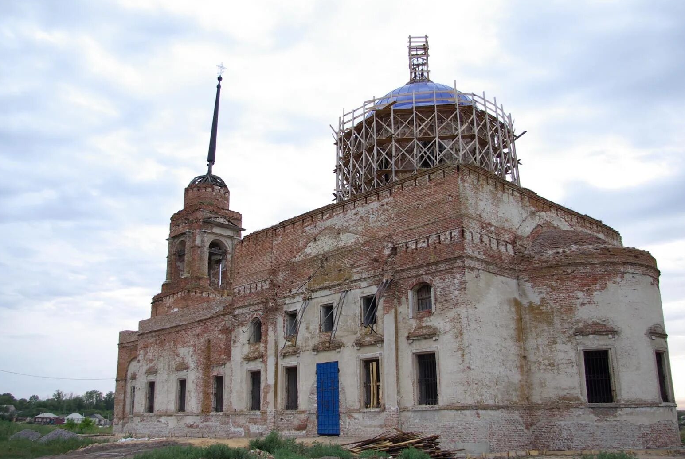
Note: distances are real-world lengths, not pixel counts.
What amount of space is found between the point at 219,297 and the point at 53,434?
1057cm

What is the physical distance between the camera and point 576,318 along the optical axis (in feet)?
58.3

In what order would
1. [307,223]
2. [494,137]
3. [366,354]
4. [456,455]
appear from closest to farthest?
1. [456,455]
2. [366,354]
3. [307,223]
4. [494,137]

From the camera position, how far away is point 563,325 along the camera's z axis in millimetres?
17874

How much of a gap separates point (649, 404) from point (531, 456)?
3423 mm

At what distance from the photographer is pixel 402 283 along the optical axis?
18.8 meters

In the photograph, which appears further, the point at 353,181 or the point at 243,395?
the point at 353,181

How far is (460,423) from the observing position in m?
16.5

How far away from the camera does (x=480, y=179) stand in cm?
1901

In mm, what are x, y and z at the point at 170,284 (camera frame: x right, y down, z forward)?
(-9554, 3086, 35129)

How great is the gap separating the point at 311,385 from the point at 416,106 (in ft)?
41.2

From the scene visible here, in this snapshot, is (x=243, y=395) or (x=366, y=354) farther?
(x=243, y=395)

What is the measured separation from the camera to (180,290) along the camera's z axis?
33407 mm

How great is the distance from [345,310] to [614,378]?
26.0ft

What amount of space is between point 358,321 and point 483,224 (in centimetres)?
488

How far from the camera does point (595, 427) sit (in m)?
16.8

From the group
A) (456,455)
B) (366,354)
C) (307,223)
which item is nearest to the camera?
(456,455)

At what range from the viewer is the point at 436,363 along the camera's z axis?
17378 mm

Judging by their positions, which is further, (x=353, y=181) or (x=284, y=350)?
(x=353, y=181)

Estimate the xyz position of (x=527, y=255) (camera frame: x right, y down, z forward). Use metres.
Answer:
(5.47, 0.78, 19.01)

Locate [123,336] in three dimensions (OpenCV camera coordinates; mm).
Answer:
(-12161, 5957, 34925)

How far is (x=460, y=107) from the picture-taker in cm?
2673

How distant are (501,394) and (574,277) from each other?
3927 millimetres
